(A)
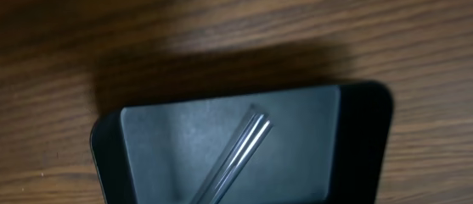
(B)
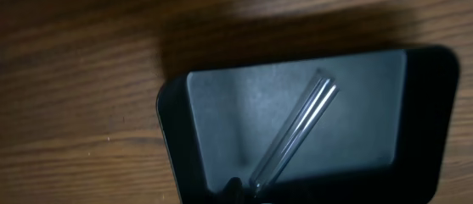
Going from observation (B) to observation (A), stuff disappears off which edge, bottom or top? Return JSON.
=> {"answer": "bottom"}
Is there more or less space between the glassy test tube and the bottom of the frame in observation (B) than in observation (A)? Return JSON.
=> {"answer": "more"}
